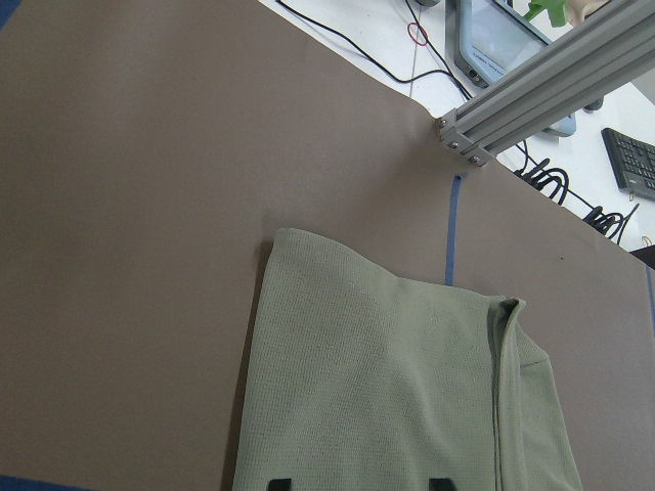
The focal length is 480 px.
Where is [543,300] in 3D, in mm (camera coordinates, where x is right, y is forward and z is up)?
(240, 529, -58)

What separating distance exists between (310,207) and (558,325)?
12.95 inches

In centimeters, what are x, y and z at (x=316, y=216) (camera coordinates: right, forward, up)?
(-0.9, 38.8, 2.6)

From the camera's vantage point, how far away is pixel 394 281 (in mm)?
410

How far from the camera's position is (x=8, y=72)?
0.946 ft

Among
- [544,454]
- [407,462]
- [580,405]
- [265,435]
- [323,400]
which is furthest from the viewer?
[580,405]

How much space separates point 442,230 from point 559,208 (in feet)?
0.786

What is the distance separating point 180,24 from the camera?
1.215 feet

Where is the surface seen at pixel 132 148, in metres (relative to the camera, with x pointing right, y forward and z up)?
(-0.130, 0.317, 0.066)

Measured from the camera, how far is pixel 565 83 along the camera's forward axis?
16.25 inches

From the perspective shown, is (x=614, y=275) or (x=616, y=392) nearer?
(x=616, y=392)

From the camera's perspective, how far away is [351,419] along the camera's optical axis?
34.4 cm

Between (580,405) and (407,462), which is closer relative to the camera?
(407,462)

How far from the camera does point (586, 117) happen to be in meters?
1.012

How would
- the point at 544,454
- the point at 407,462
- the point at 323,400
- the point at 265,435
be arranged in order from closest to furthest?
the point at 265,435
the point at 323,400
the point at 407,462
the point at 544,454

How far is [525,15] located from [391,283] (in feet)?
2.521

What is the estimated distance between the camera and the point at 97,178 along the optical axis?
29.8 centimetres

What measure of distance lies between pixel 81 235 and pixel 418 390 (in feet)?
0.894

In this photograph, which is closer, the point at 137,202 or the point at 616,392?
the point at 137,202

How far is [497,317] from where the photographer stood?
1.526ft

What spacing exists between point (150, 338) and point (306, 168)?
0.186m

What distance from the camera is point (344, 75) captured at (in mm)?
458

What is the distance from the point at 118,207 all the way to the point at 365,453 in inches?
9.43
